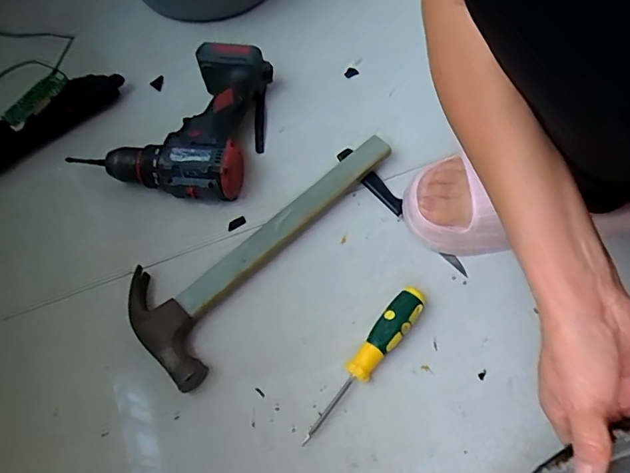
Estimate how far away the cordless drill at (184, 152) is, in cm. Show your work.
Edges: (110, 175), (259, 48)
Physical size across the view ~ 22.0 cm
Size in the image = sqrt((259 - 110)**2 + (175 - 48)**2) = 196 px
Focal length ~ 480 px
Depth = focal length * physical size / size in the image = 480 * 22.0 / 196 = 53.9 cm
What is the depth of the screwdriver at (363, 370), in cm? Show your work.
Edges: (419, 290), (303, 446)
Physical size across the view ~ 17.3 cm
Size in the image = sqrt((419 - 303)**2 + (446 - 290)**2) = 194 px
Depth = focal length * physical size / size in the image = 480 * 17.3 / 194 = 42.8 cm
